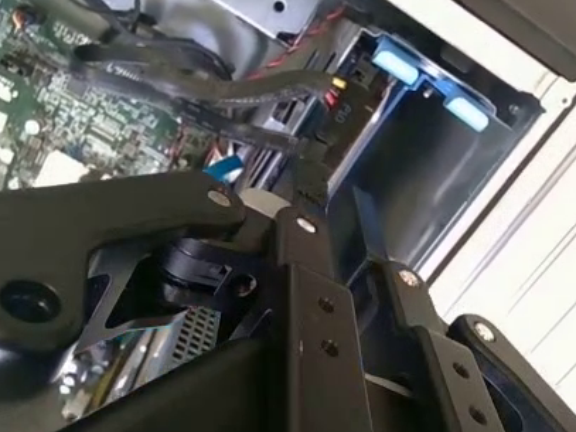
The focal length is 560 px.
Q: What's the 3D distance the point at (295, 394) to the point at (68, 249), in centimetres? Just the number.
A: 3.7
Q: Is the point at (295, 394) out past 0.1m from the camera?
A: Nope
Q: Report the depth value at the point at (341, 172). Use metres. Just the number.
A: 0.218
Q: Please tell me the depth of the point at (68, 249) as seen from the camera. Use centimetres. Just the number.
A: 7.9
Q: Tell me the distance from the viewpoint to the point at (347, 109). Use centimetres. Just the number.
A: 20.4
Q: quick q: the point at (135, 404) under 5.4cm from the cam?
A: Nope
